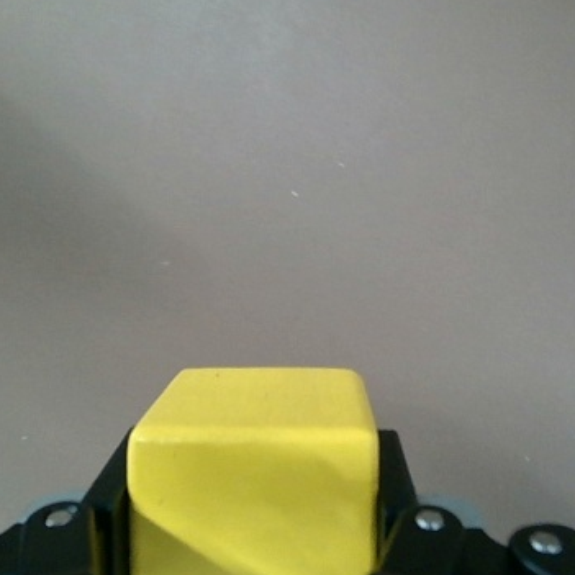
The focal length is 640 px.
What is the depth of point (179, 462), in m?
0.117
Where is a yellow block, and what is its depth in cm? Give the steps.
Position in the image: (251, 461)
Edges: (131, 496), (374, 496)
Apparent size = 374 - 131 = 243 px
True size ≈ 4.6 cm
Depth = focal length * true size / apparent size = 640 * 4.6 / 243 = 12.1 cm
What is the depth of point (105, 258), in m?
0.418
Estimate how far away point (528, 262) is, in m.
0.375
